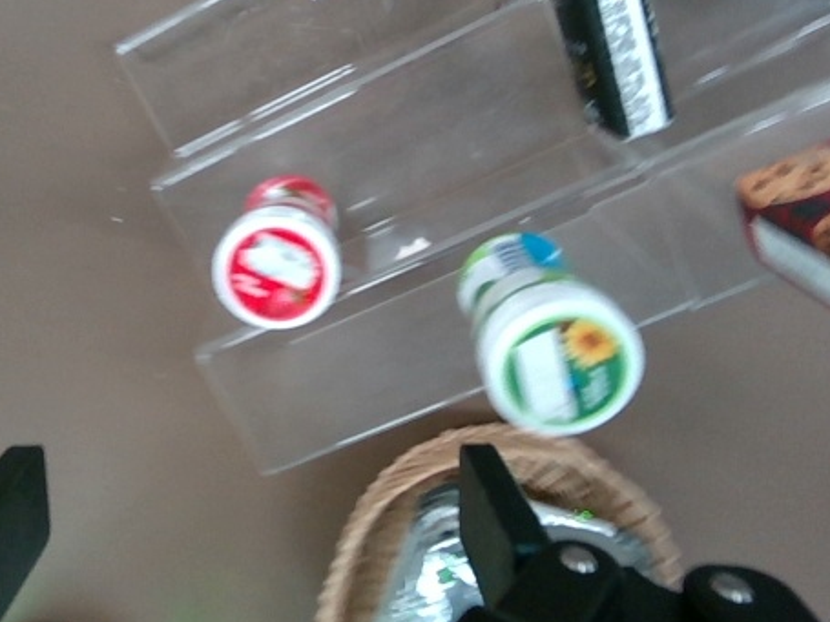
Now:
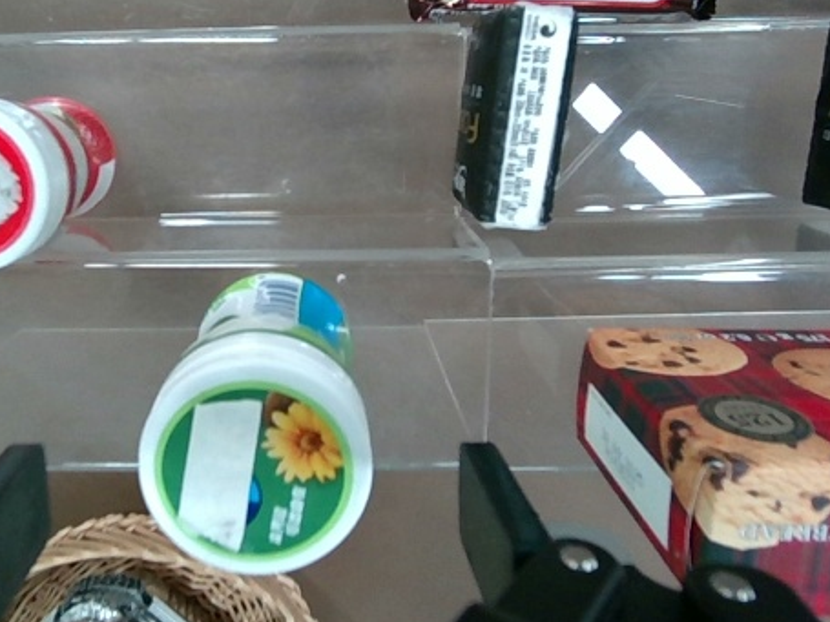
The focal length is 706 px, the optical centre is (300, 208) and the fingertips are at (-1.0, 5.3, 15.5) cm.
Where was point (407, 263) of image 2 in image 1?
[583, 192]
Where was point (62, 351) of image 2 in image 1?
[369, 348]
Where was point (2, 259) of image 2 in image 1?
[320, 307]
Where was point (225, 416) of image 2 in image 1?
[533, 347]
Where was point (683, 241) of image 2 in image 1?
[785, 77]
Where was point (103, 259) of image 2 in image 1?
[369, 279]
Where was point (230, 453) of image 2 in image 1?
[545, 366]
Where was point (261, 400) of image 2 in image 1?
[550, 330]
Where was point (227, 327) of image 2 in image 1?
[497, 292]
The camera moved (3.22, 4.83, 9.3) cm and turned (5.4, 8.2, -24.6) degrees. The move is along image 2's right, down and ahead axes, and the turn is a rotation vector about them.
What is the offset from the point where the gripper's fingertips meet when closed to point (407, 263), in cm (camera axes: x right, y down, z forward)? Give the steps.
Same point in image 1: (583, 192)
Lens distortion: small
Without the rotation = (583, 192) rotated by (-5.4, -8.2, 24.6) degrees = (444, 350)
Parallax in y = 350 - 263 = 87 px
Pixels from centre = 350 - 208 = 142 px
Depth = (focal length * move down - pixels from centre * move ahead) / parallax = (706 * 4.83 - 142 * 9.3) / 87 = (3409.98 - 1320.6) / 87 = 2089.38 / 87 = 24.0 cm
Right of the camera = (x - centre x) * depth / focal length = (407 - 300) * 24.0 / 706 = 3.6 cm
Down from the camera = (y - centre y) * depth / focal length = (263 - 208) * 24.0 / 706 = 1.9 cm
From the fingertips = (right, down, depth) - fingertips = (3.6, 1.9, 24.0) - (-1.0, 5.3, 15.5) = (4.6, -3.4, 8.5) cm
Between the fingers? no
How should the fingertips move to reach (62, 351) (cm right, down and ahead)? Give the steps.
Same point in image 1: (369, 348)
Lens distortion: small
Without the rotation = (369, 348) rotated by (-5.4, -8.2, 24.6) degrees = (191, 412)
Parallax in x = 191 - 62 = 129 px
Pixels from centre = 191 - 300 = -109 px
Depth = (focal length * move right - pixels from centre * move ahead) / parallax = (706 * 3.22 - (-109) * 9.3) / 129 = (2273.32 - (-1013.7)) / 129 = 3287.02 / 129 = 25.5 cm
Right of the camera = (x - centre x) * depth / focal length = (62 - 300) * 25.5 / 706 = -8.6 cm
Down from the camera = (y - centre y) * depth / focal length = (351 - 208) * 25.5 / 706 = 5.2 cm
From the fingertips = (right, down, depth) - fingertips = (-8.6, 5.2, 25.5) - (-1.0, 5.3, 15.5) = (-7.6, -0.1, 10.0) cm
Between the fingers? no
